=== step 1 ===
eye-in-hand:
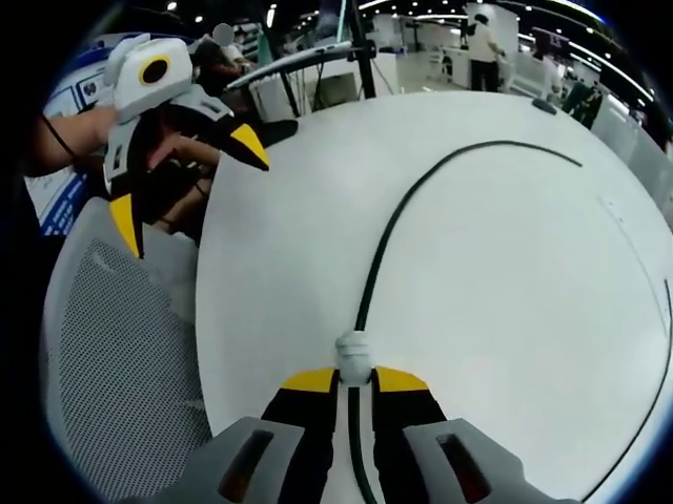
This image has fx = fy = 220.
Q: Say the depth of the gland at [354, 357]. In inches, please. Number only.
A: 4.4
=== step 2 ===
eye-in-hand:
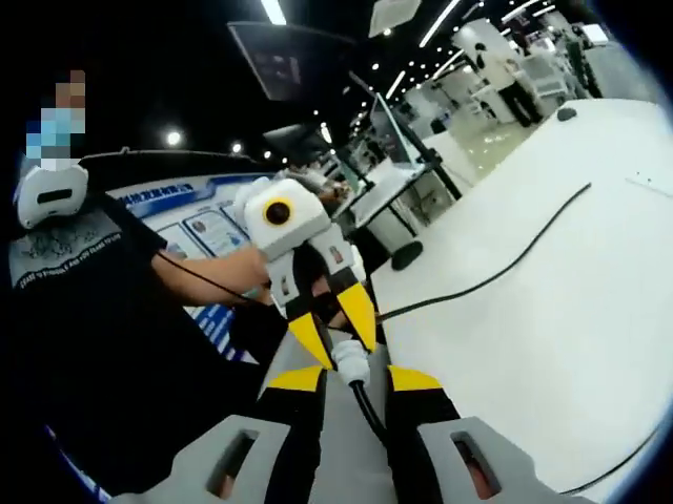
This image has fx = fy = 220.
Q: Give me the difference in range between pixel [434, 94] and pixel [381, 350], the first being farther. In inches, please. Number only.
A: 139.0
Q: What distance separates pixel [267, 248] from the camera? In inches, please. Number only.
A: 7.7
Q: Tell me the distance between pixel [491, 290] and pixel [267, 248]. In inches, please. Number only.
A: 12.6
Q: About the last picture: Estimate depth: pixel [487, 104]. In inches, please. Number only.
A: 102.1
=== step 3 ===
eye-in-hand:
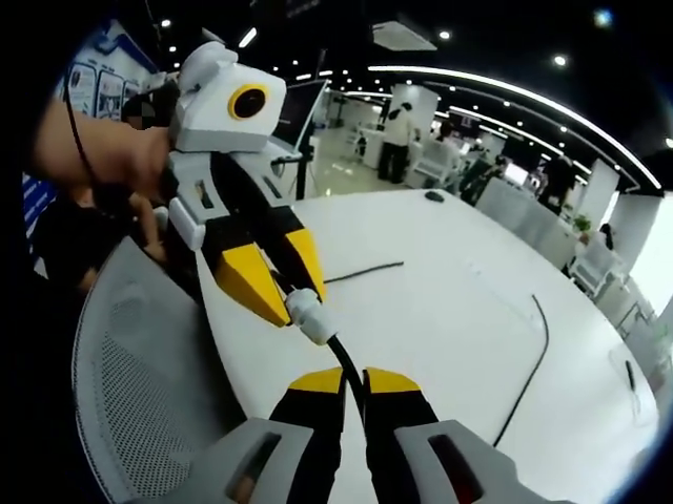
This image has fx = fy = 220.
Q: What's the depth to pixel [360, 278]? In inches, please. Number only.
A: 16.9
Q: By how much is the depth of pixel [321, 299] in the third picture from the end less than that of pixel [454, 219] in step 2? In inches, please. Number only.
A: 14.2
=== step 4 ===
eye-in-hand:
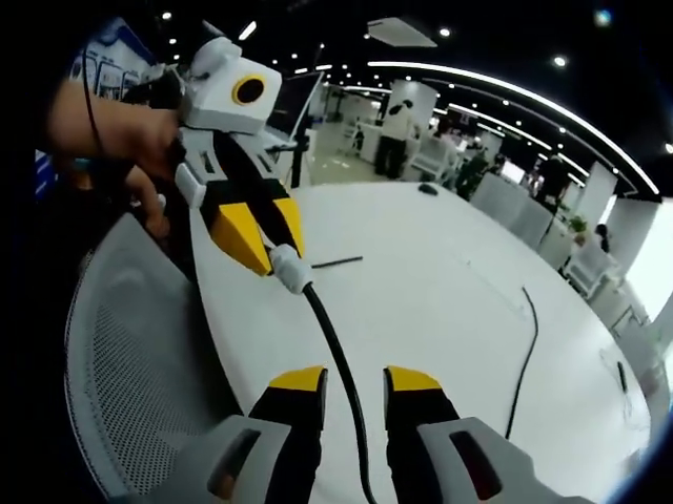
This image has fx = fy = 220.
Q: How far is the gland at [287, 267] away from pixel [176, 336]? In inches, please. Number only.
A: 9.4
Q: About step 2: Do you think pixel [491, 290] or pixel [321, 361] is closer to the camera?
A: pixel [321, 361]
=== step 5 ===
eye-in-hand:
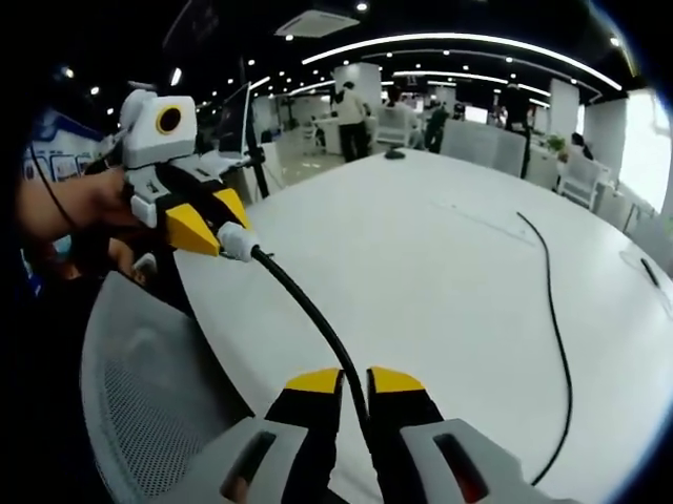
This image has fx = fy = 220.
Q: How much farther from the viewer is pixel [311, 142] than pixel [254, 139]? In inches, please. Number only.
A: 142.0
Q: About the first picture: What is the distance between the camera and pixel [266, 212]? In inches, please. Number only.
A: 9.2
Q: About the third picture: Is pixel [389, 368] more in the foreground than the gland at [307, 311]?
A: nope
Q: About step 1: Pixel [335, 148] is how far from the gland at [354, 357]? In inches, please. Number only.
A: 10.9
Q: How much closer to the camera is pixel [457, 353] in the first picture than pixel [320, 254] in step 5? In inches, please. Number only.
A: 11.1
